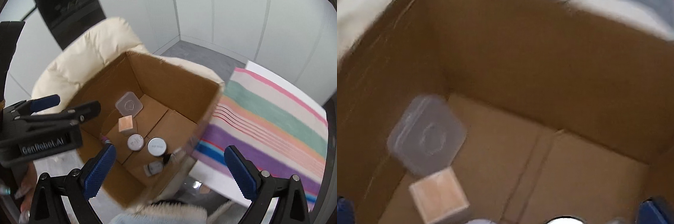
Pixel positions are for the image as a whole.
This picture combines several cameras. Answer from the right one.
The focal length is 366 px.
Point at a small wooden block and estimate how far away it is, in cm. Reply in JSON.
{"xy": [439, 196], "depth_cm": 38.1}
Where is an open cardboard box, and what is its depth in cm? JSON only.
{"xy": [437, 30], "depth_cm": 39.2}
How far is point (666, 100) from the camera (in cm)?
32.6
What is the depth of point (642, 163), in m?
0.44
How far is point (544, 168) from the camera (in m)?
0.44
